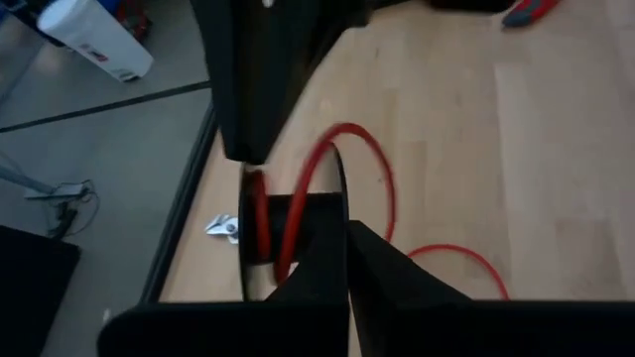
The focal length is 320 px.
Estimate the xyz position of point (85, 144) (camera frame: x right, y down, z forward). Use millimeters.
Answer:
(-1750, -278, 2382)

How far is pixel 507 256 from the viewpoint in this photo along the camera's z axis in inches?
12.87

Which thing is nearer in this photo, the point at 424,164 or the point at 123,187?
the point at 424,164

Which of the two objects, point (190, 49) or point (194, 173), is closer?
point (194, 173)

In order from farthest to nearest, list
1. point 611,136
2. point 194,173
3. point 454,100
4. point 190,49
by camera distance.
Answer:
point 190,49 > point 194,173 > point 454,100 > point 611,136

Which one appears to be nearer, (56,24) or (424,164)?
(424,164)

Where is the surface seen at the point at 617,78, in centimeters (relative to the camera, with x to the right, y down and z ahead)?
(33.8, -11.6, 36.1)

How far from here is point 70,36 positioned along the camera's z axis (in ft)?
6.98

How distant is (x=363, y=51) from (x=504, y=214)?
350 millimetres

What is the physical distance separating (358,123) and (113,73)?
2721 mm

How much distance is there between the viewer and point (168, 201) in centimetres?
174.5

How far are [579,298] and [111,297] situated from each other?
1.89 metres

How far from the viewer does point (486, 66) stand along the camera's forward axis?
436mm

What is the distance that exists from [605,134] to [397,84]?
0.839 ft

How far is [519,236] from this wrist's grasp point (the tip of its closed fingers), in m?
0.30

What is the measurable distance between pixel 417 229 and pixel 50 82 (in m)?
4.12

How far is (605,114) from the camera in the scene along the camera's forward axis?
349 mm

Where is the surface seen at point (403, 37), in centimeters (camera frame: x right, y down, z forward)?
(13.7, -23.6, 52.3)

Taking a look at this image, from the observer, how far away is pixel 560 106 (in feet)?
1.22

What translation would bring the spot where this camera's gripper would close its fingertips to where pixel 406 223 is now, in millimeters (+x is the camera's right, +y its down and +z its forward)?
(94, 32, 275)

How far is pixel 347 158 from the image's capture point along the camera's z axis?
0.46m

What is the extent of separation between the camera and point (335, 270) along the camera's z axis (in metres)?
0.07

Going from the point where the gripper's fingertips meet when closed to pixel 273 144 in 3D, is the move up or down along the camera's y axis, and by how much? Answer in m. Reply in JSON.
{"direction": "up", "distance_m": 0.031}

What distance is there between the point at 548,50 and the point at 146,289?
652 mm

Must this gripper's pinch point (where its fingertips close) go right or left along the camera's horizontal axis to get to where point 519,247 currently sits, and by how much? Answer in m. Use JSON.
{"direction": "right", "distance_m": 0.195}

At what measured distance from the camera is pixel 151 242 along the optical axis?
1658 millimetres

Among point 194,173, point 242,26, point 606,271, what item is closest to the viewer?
point 242,26
